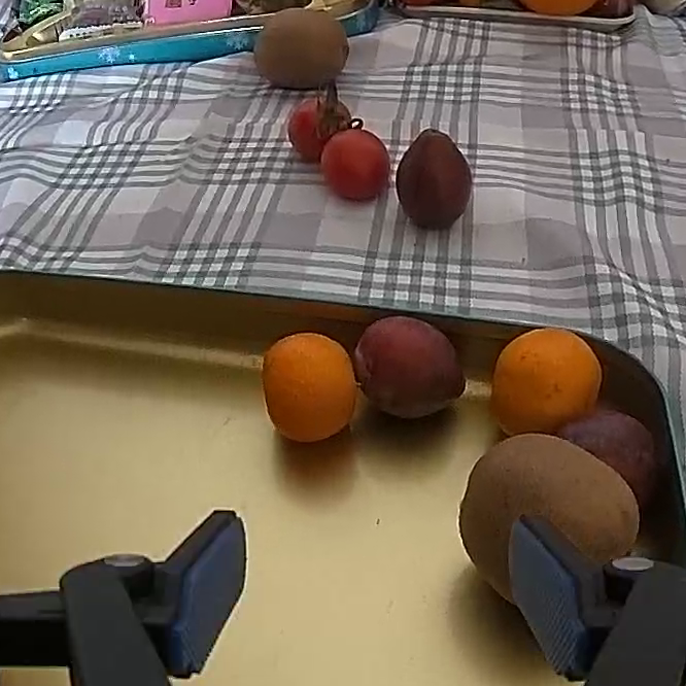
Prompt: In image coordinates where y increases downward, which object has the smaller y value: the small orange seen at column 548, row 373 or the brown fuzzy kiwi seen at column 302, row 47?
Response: the brown fuzzy kiwi

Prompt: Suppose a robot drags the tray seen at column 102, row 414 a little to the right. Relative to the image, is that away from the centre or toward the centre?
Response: toward the centre

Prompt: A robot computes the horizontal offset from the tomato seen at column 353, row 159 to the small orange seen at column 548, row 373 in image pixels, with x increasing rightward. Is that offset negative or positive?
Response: positive

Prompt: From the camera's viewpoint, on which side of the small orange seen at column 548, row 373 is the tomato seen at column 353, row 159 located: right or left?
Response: left

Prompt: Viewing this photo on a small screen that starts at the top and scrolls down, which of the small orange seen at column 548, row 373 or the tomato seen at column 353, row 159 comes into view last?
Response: the small orange

